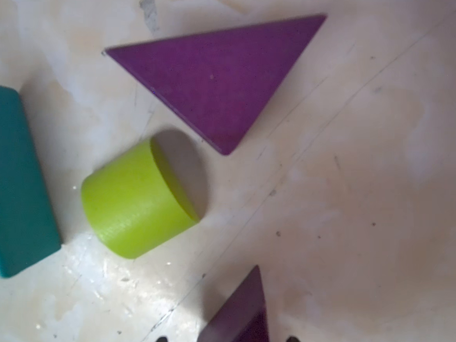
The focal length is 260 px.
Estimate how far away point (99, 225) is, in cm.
8.9
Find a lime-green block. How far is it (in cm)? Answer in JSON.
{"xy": [138, 208], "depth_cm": 8.8}
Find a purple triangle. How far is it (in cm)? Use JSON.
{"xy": [216, 75], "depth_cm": 7.0}
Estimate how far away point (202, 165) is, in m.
0.10
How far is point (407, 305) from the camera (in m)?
0.11
